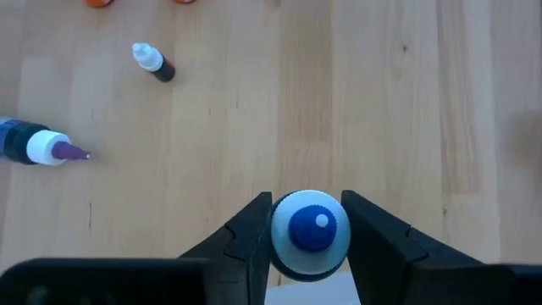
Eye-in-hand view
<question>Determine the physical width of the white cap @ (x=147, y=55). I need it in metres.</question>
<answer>0.017 metres.</answer>
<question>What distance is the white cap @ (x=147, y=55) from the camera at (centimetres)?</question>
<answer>20.5 centimetres.</answer>
